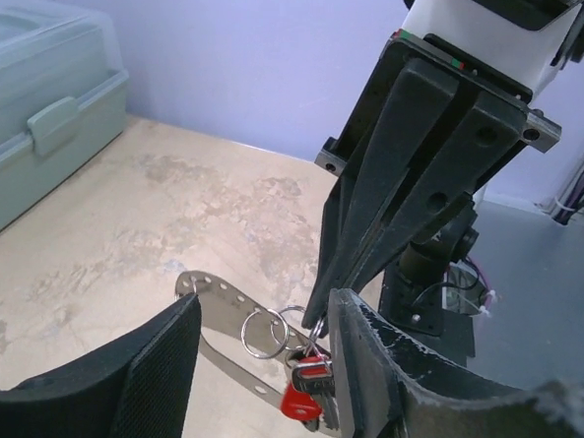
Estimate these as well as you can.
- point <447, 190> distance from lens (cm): 17.2
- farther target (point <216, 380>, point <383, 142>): point <216, 380>
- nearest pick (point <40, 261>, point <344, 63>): point <40, 261>
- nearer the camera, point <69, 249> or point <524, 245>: point <69, 249>
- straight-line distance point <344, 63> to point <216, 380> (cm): 55.6
